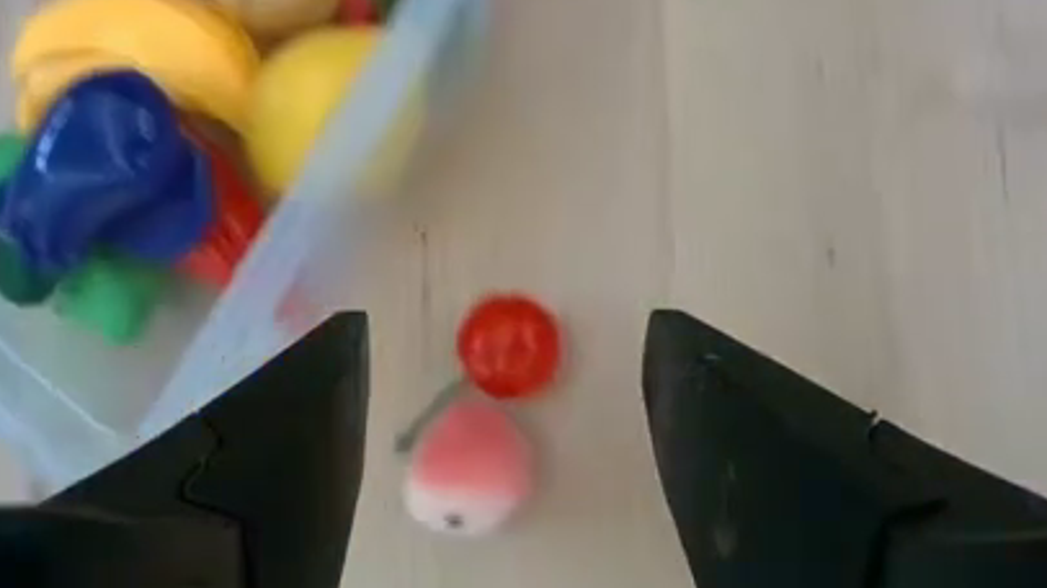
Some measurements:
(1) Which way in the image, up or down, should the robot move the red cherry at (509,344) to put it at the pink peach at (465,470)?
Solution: down
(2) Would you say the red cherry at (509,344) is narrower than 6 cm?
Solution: yes
